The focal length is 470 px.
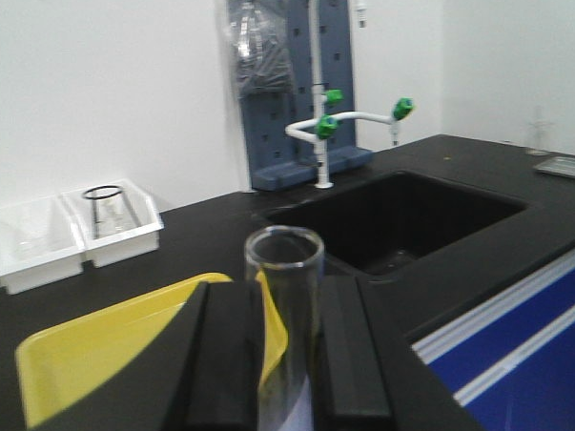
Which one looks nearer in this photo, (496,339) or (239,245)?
(496,339)

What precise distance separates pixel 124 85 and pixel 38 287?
0.49m

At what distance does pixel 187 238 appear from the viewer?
107.4 cm

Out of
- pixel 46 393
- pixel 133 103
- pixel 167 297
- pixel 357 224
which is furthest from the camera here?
pixel 357 224

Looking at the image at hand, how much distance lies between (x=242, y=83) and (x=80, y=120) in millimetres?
394

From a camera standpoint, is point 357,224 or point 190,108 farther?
point 357,224

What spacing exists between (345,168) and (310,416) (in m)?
1.34

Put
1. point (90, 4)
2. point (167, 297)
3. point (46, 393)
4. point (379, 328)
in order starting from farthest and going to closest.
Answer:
1. point (90, 4)
2. point (167, 297)
3. point (46, 393)
4. point (379, 328)

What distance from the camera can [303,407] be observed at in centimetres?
11.1

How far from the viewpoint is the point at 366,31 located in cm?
146.8

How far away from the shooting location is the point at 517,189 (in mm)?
1214

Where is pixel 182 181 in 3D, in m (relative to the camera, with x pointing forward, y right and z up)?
(1.260, -0.282, 0.091)

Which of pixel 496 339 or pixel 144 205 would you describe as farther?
pixel 144 205

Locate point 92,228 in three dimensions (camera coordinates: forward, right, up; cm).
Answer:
(101.1, -41.9, -2.8)

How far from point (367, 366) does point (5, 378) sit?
749mm

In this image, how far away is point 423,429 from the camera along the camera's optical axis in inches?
2.71

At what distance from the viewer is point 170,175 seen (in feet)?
4.05

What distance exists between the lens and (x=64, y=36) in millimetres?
1008

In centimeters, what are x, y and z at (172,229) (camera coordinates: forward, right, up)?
(113.6, -27.8, -3.4)

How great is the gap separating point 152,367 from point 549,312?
1123mm

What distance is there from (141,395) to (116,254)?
3.200ft

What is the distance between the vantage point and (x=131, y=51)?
1094mm

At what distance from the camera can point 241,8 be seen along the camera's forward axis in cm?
117.4
